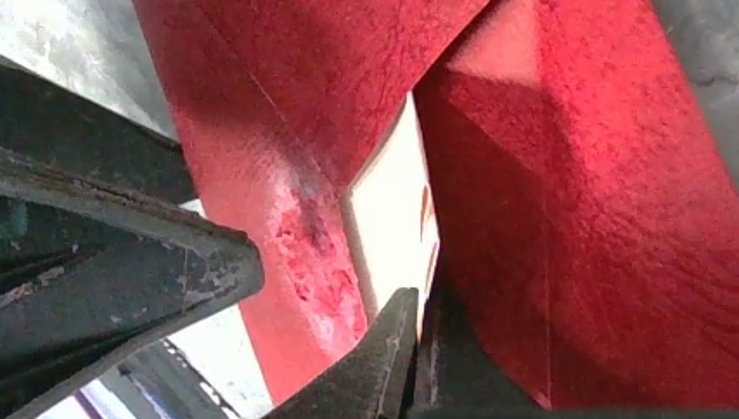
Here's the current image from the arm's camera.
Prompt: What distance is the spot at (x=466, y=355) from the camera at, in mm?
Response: 103

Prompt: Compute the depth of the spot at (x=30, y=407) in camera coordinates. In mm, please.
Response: 146

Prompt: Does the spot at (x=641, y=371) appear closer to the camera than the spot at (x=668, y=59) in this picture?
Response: No.

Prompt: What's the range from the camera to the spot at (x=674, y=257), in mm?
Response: 100

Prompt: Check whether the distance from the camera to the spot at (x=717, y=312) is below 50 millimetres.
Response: No.

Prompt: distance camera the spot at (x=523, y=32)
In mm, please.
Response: 102

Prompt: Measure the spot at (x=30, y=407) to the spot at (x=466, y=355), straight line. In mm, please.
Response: 88

